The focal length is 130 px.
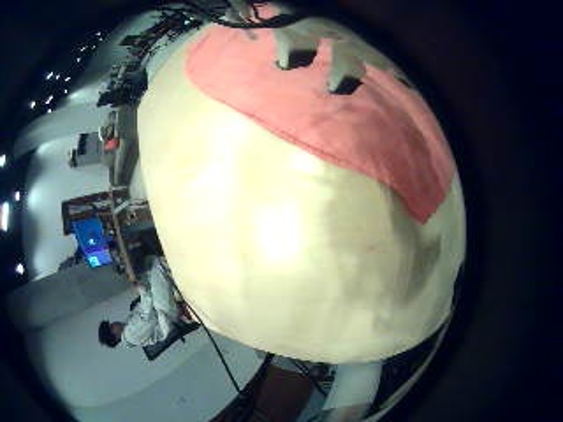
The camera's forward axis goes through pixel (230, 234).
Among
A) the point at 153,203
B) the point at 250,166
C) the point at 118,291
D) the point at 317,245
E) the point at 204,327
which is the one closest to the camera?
the point at 317,245

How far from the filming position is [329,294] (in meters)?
0.105

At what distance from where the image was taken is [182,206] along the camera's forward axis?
0.220 metres

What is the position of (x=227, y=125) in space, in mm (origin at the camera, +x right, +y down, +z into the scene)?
(-3, -126, 125)

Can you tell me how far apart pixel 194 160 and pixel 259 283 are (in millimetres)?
193

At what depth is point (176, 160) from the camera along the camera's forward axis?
0.655 ft

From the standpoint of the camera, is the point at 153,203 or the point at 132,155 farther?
the point at 132,155

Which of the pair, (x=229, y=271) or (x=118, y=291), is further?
(x=118, y=291)

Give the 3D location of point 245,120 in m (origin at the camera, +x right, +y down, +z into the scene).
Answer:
(0.016, -0.121, 0.111)

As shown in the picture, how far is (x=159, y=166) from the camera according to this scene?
0.798ft

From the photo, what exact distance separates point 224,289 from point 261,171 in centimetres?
18.1

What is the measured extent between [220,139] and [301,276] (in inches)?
7.07

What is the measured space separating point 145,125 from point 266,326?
552mm

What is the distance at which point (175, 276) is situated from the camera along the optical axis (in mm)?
334

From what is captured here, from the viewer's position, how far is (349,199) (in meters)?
0.079

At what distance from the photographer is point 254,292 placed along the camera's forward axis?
16.8 centimetres

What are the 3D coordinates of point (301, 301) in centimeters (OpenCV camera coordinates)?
(8.1, 7.6, 12.7)

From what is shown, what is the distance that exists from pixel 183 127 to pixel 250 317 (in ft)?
1.068

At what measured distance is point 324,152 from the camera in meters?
0.079

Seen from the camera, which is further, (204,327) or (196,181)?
(204,327)

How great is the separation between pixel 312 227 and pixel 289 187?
4.1 centimetres

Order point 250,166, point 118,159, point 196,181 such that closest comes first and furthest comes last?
point 250,166 → point 196,181 → point 118,159

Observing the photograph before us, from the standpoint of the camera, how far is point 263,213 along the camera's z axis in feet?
0.432
